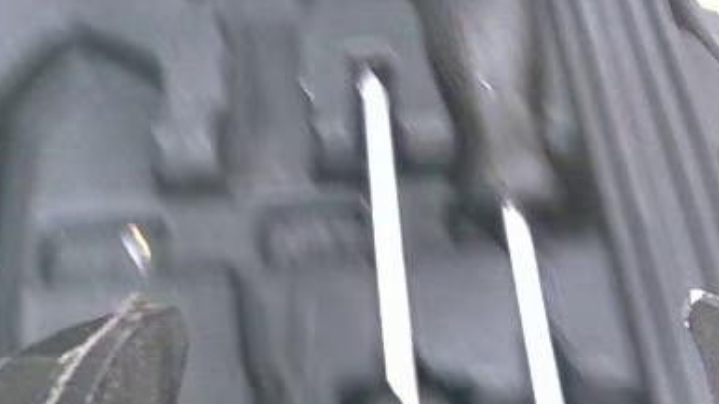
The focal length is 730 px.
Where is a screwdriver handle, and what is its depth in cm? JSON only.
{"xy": [477, 15], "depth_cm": 16.7}
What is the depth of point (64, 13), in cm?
17.3
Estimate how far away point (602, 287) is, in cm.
14.3
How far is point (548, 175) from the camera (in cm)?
15.3
